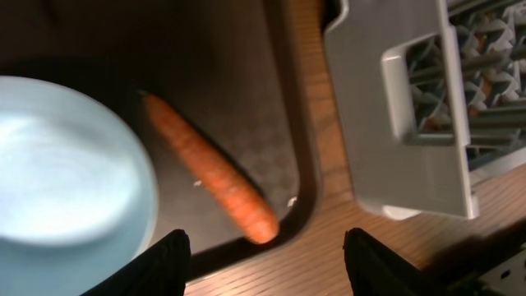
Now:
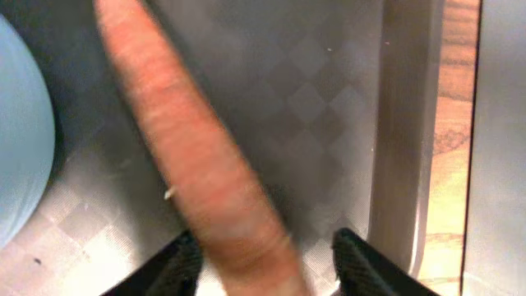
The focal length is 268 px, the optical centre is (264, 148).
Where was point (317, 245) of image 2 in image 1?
[275, 190]
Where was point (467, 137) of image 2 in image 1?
[335, 117]
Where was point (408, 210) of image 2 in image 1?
[313, 161]
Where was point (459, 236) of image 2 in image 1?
[345, 167]
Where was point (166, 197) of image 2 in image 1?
[194, 185]
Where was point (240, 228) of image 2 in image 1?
[237, 187]
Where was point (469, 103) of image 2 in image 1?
[331, 100]
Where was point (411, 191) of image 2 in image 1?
[312, 151]
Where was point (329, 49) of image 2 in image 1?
[254, 94]
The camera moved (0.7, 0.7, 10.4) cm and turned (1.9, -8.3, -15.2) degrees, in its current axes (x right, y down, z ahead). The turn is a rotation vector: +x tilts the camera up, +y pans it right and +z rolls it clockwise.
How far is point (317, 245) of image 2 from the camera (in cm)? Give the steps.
Same point in image 1: (275, 190)
Lens distortion: small
Without the rotation = (275, 190) rotated by (-1.9, 8.3, 15.2) degrees = (301, 206)
Parallax in y = 206 - 245 = -39 px
Pixels from centre = 206 - 148 = 58 px
Depth = (focal length * move down - pixels from centre * move ahead) / parallax = (268 * 0.7 - 58 * 10.4) / (-39) = (187.6 - 603.2) / (-39) = -415.6 / (-39) = 10.7 cm
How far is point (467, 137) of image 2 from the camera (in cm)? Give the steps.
Same point in image 1: (335, 117)
Lens distortion: small
Without the rotation = (335, 117) rotated by (-1.9, 8.3, 15.2) degrees = (383, 150)
Parallax in x = 383 - 467 = -84 px
Pixels from centre = 383 - 264 = 119 px
Depth = (focal length * move right - pixels from centre * move ahead) / parallax = (268 * 0.7 - 119 * 10.4) / (-84) = (187.6 - 1237.6) / (-84) = -1050 / (-84) = 12.5 cm
